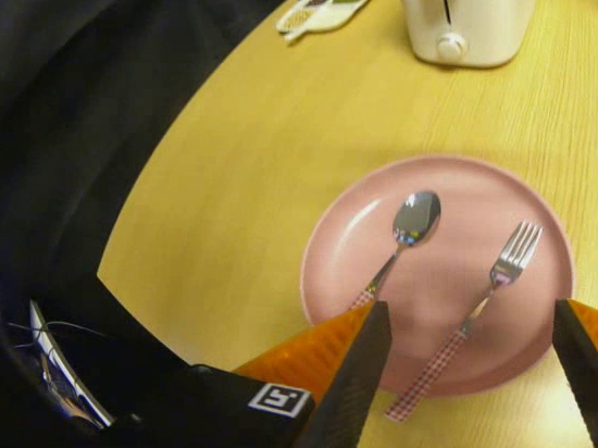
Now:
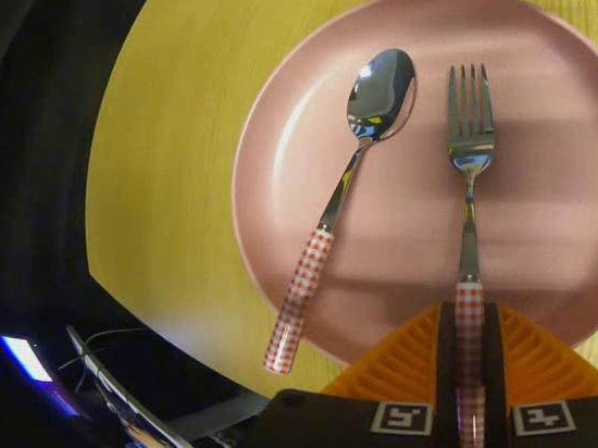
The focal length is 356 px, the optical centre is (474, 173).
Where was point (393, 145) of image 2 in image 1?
[420, 251]
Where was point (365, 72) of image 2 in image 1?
[410, 201]
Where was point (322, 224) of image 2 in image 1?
[363, 293]
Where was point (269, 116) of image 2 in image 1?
[337, 216]
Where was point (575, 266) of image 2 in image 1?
[521, 340]
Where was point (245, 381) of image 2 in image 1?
hidden
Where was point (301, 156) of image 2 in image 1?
[353, 247]
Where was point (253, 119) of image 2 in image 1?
[327, 215]
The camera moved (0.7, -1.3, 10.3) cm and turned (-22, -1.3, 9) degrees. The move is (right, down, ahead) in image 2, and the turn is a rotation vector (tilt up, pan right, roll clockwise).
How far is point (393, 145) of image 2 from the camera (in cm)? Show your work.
In image 1: (420, 251)
Lens distortion: too large to triangulate
Estimated depth: about 17.3 cm
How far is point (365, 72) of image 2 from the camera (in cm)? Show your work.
In image 1: (410, 201)
Lens distortion: too large to triangulate
Estimated depth: about 17.5 cm
